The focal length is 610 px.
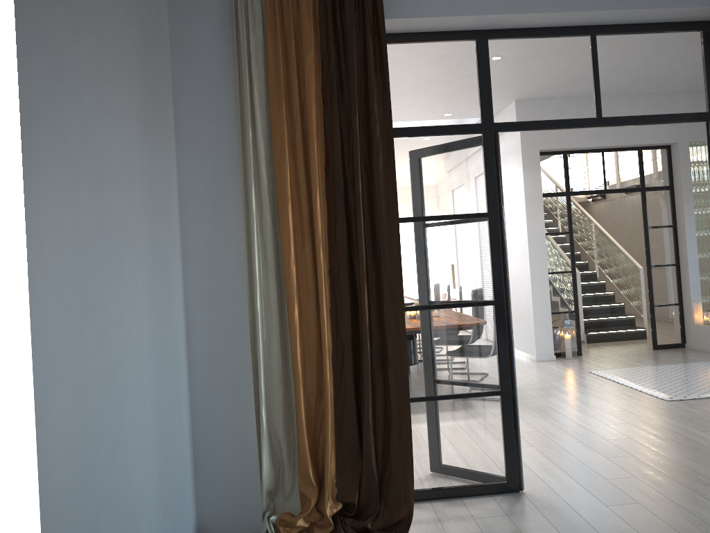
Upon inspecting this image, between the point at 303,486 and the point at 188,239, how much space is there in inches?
55.4

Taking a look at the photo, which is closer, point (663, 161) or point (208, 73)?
point (208, 73)

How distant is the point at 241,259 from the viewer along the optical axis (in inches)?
129

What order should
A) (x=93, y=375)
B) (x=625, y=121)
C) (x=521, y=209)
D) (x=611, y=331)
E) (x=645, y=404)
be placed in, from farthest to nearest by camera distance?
(x=611, y=331) > (x=521, y=209) > (x=645, y=404) > (x=625, y=121) > (x=93, y=375)

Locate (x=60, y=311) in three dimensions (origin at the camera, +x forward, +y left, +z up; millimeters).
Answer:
(1677, 803, -168)

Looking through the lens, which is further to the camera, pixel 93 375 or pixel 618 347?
pixel 618 347

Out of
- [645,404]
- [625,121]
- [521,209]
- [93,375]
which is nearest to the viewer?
[93,375]

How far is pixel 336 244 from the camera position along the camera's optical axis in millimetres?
3217

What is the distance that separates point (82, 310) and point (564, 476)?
3086 millimetres

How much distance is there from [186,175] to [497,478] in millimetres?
2444

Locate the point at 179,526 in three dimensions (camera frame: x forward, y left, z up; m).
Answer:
(2.83, 0.81, -1.27)

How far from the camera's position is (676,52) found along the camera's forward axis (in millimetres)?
3699

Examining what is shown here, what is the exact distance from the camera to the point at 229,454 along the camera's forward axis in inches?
128

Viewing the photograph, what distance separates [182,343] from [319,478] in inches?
38.9

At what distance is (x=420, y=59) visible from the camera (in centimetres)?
360

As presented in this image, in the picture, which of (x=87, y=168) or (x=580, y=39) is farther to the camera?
(x=580, y=39)

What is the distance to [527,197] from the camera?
789 cm

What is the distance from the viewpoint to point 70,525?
5.42 feet

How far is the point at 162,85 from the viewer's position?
3.06 metres

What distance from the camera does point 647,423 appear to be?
15.6ft

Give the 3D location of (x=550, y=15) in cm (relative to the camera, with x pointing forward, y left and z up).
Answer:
(347, -111, 132)

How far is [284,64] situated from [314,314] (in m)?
1.34

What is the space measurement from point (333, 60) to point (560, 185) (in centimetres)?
564
